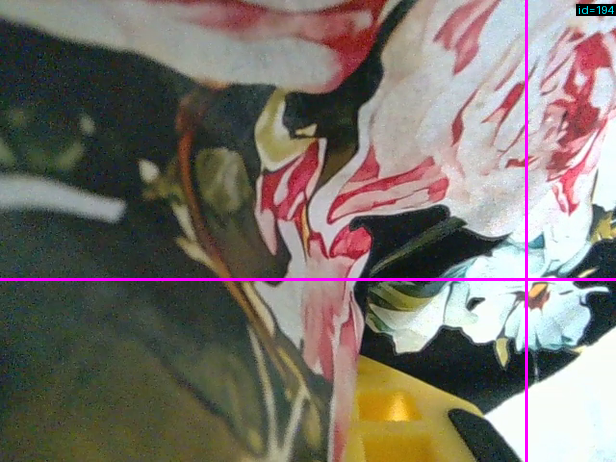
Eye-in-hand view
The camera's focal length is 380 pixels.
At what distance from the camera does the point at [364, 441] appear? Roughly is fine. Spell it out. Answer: six centimetres
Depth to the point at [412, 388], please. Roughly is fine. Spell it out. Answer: seven centimetres
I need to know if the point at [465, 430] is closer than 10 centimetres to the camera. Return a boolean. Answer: true
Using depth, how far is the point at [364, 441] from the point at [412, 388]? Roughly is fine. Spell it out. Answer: two centimetres
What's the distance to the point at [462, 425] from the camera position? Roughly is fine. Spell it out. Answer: six centimetres
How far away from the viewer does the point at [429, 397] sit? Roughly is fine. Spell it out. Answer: seven centimetres
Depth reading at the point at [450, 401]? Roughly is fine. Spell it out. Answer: seven centimetres
